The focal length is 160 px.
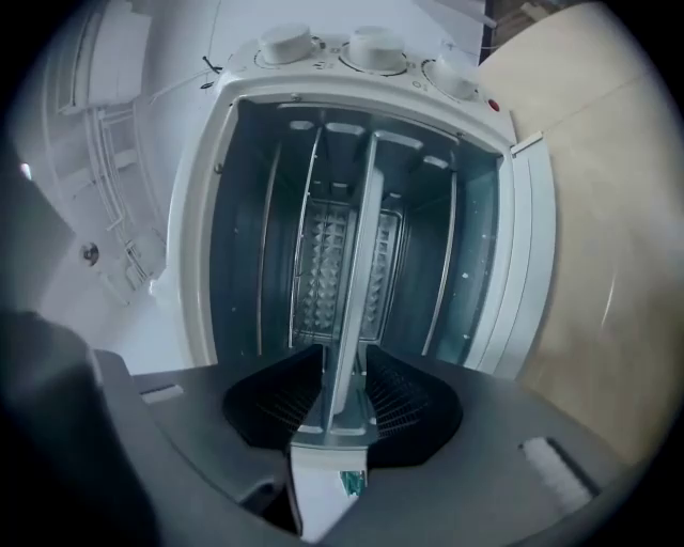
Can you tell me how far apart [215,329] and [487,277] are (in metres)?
0.219

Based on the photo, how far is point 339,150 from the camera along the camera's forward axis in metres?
0.137

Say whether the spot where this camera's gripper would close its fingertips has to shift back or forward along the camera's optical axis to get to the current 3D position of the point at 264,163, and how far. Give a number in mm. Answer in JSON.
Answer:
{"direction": "forward", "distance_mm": 22}

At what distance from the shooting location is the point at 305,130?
11.0cm

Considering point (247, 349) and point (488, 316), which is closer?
point (488, 316)

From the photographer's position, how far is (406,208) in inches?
11.31

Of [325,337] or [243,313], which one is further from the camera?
[325,337]

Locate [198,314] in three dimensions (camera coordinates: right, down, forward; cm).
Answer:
(-9.9, 3.2, 8.6)

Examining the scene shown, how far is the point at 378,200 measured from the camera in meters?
0.119

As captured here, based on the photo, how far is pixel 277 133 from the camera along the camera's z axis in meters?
0.110

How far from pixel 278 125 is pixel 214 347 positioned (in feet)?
0.602

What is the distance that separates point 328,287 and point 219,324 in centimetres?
24.4

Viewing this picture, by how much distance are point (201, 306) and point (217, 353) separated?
0.043 meters

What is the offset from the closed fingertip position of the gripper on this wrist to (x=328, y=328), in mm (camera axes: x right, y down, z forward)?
(-26, 84, 245)

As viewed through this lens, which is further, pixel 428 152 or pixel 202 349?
pixel 428 152

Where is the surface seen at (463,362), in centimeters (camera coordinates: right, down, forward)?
(10.8, 8.5, 11.3)

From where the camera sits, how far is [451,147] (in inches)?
3.96

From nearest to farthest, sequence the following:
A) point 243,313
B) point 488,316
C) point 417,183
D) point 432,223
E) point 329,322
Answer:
point 488,316
point 243,313
point 417,183
point 432,223
point 329,322

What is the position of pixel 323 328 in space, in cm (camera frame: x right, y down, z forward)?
(-4.5, 13.7, 35.1)

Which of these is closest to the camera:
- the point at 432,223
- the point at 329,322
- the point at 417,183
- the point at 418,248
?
the point at 417,183

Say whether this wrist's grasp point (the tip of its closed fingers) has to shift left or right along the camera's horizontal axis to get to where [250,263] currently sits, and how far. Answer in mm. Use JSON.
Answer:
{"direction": "left", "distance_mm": 77}

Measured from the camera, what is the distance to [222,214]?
0.312 ft

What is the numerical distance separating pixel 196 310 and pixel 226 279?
0.105 ft

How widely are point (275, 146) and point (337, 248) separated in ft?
0.725

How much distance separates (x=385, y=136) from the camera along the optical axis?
4.23 inches

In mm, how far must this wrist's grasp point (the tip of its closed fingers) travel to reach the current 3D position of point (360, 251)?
69

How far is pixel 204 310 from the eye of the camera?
89 mm
